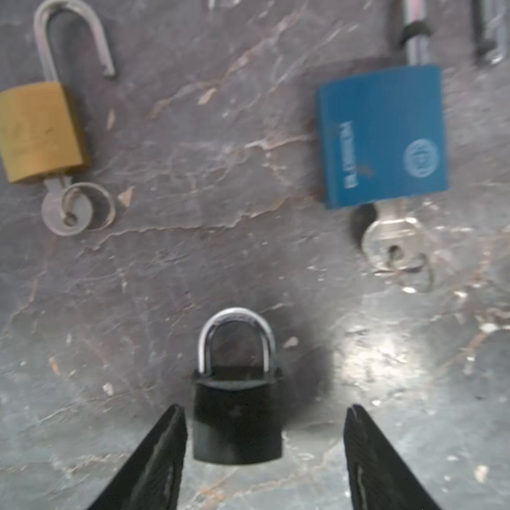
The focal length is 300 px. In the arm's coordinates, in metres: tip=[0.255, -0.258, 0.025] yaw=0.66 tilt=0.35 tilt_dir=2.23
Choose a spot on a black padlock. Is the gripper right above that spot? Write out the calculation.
Black padlock: pixel (236, 412)
Where the gripper would land: (259, 421)
Gap right in the image ~ -0.008 m
Gap up in the image ~ 0.003 m
Image right, in the arm's axes = (cos(yaw), sin(yaw)) = (cos(0.66), sin(0.66)) = (0.790, 0.613)
Image up, in the arm's axes = (-sin(yaw), cos(yaw)) = (-0.613, 0.790)
Move = gap right * image right + gap up * image up = -0.008 * (0.790, 0.613) + 0.003 * (-0.613, 0.790) = (-0.008, -0.003) m
Target = tip + move = (0.255, -0.258) + (-0.008, -0.003) = (0.247, -0.261) m
Distance to move = sqrt((-0.008)**2 + (-0.003)**2) = 0.009 m
Lined up (within 0.02 m)? 0.009 < 0.02, so yes
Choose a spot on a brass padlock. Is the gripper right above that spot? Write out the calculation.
Brass padlock: pixel (35, 132)
Where the gripper would land: (259, 421)
Gap right in the image ~ -0.069 m
Gap up in the image ~ 0.086 m
Image right, in the arm's axes = (cos(yaw), sin(yaw)) = (cos(0.66), sin(0.66)) = (0.790, 0.613)
Image up, in the arm's axes = (-sin(yaw), cos(yaw)) = (-0.613, 0.790)
Move = gap right * image right + gap up * image up = -0.069 * (0.790, 0.613) + 0.086 * (-0.613, 0.790) = (-0.107, 0.026) m
Target = tip + move = (0.255, -0.258) + (-0.107, 0.026) = (0.148, -0.232) m
Distance to move = sqrt((-0.107)**2 + 0.026**2) = 0.110 m
Lined up (within 0.02 m)? 0.110 >= 0.02, so no
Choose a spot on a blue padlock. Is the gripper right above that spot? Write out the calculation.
Blue padlock: pixel (383, 136)
Where the gripper would land: (259, 421)
Gap right in the image ~ 0.037 m
Gap up in the image ~ 0.083 m
Image right, in the arm's axes = (cos(yaw), sin(yaw)) = (cos(0.66), sin(0.66)) = (0.790, 0.613)
Image up, in the arm's axes = (-sin(yaw), cos(yaw)) = (-0.613, 0.790)
Move = gap right * image right + gap up * image up = 0.037 * (0.790, 0.613) + 0.083 * (-0.613, 0.790) = (-0.022, 0.088) m
Target = tip + move = (0.255, -0.258) + (-0.022, 0.088) = (0.233, -0.170) m
Distance to move = sqrt((-0.022)**2 + 0.088**2) = 0.091 m
Lined up (within 0.02 m)? 0.091 >= 0.02, so no
